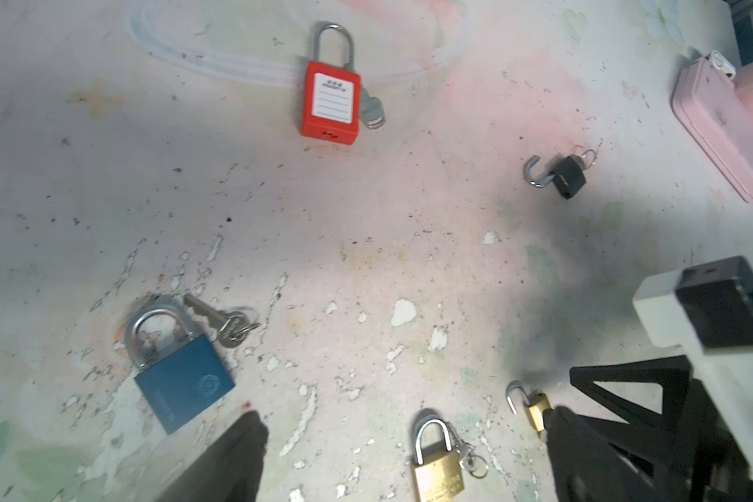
1. Is this statement true or false: the white label located at 332,95 is not to the left of the blue padlock located at 184,382?
true
2. If someone named the wrong side of the blue padlock located at 184,382 for the white label located at 332,95 from the camera's view, which side would a correction say: left or right?
right
3. Compared with the white label located at 332,95, does the blue padlock located at 184,382 have more room between it and the photo's bottom edge?
no
